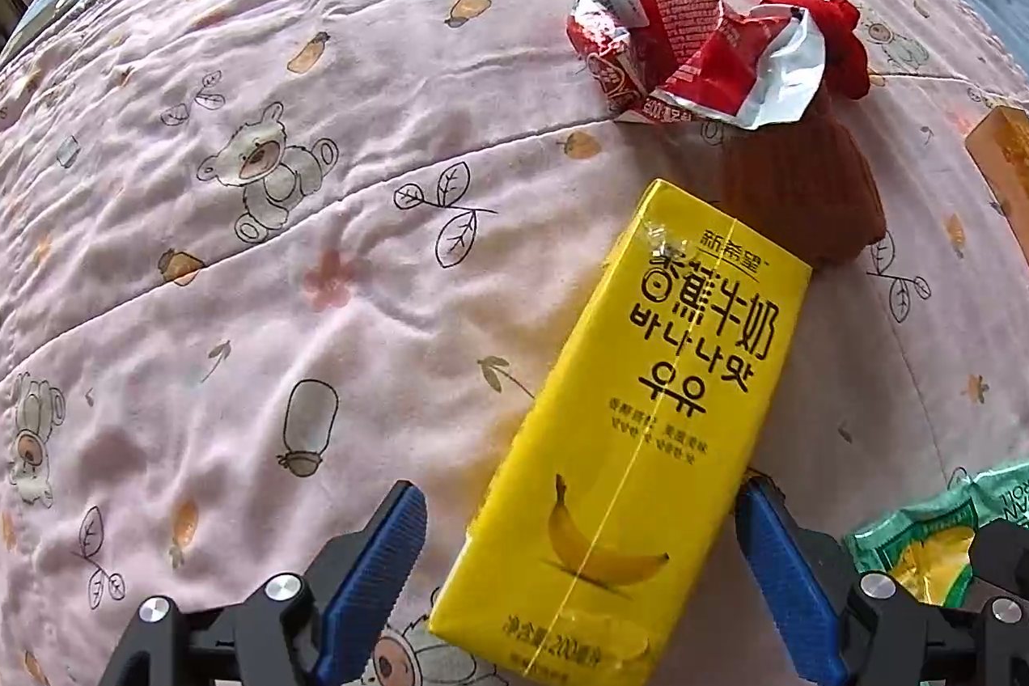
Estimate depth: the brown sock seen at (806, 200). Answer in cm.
13.2cm
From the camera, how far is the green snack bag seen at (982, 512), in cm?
12.1cm
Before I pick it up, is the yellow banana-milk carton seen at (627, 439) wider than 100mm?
no
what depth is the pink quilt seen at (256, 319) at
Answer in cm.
13.3cm
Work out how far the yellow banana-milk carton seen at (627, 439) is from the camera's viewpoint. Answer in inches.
4.0in
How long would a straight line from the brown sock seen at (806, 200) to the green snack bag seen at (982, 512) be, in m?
0.120m
